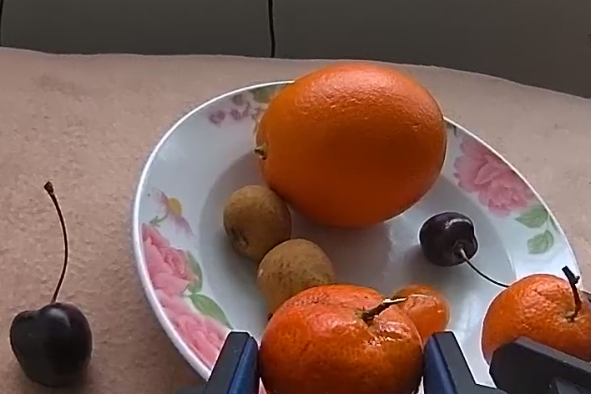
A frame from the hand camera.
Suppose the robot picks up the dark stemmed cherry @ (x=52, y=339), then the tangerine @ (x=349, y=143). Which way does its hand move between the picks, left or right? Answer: right
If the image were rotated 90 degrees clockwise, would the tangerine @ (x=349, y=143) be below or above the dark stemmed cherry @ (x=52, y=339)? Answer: below
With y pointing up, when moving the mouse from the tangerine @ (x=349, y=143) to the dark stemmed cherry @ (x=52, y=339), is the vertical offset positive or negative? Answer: negative
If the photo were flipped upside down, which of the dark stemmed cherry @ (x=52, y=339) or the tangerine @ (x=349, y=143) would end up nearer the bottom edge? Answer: the tangerine
